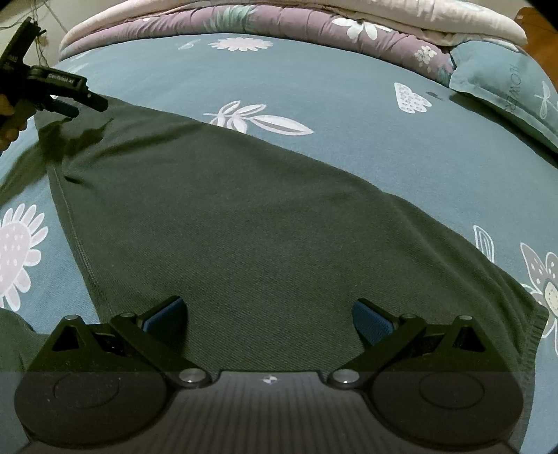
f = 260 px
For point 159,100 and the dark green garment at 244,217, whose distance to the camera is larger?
Point 159,100

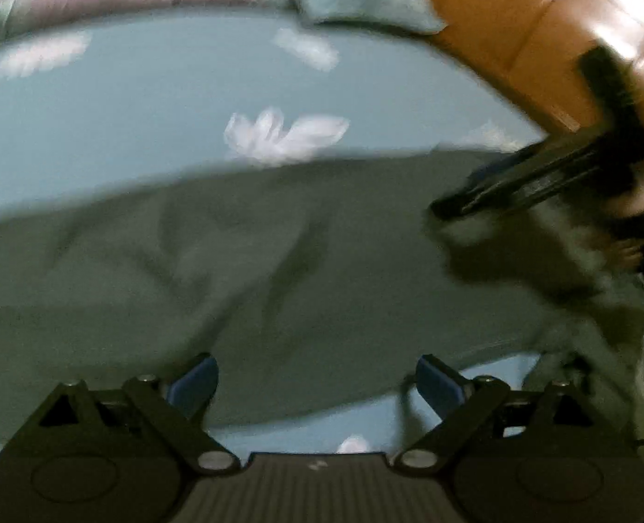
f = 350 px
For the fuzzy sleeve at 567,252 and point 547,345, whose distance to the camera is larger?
The fuzzy sleeve at 567,252

